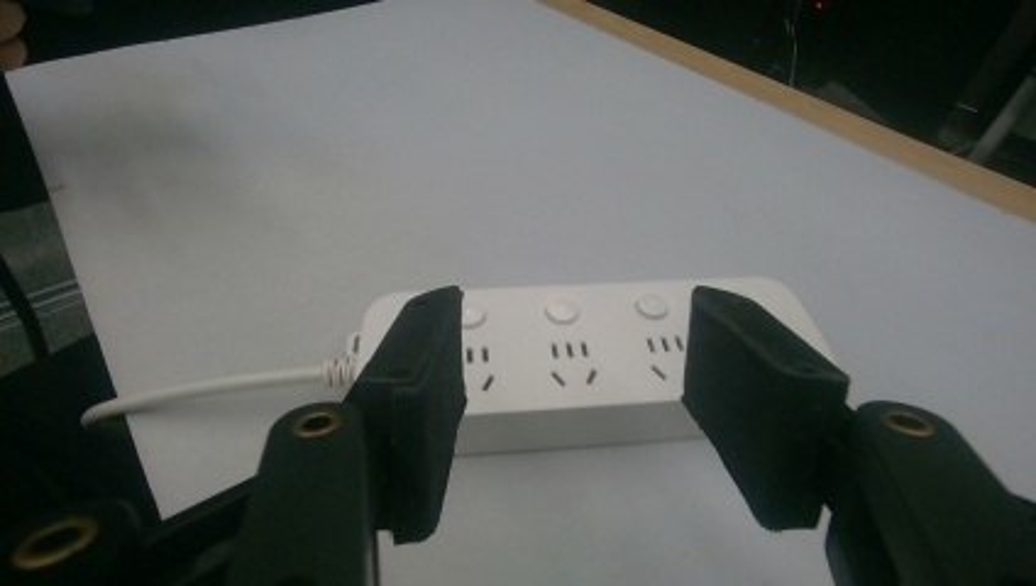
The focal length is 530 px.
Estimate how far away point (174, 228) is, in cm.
31.8
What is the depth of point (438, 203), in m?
0.349
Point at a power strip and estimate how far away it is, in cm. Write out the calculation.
Location: (572, 347)
Edges: (639, 285), (645, 441)
Size in pixels = √((645 − 639)² + (441 − 285)²) = 156 px
Actual size ≈ 7.3 cm
Depth = focal length × actual size / size in pixels = 530 × 7.3 / 156 = 24.8 cm
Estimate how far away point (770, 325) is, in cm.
8.4
